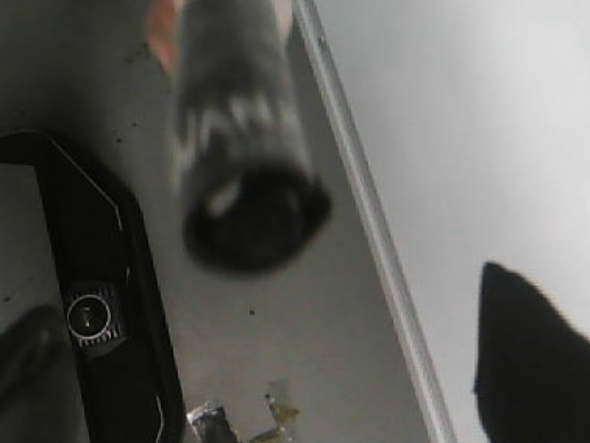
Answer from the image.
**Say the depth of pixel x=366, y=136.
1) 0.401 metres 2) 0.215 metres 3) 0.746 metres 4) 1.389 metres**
1

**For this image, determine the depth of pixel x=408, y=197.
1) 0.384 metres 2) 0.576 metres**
1

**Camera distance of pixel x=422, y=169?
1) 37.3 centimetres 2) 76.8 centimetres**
1

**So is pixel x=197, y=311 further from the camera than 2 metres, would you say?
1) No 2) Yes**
1

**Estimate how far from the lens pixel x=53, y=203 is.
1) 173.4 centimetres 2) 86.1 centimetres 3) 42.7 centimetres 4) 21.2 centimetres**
2

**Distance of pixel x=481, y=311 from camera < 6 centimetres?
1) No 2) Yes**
1

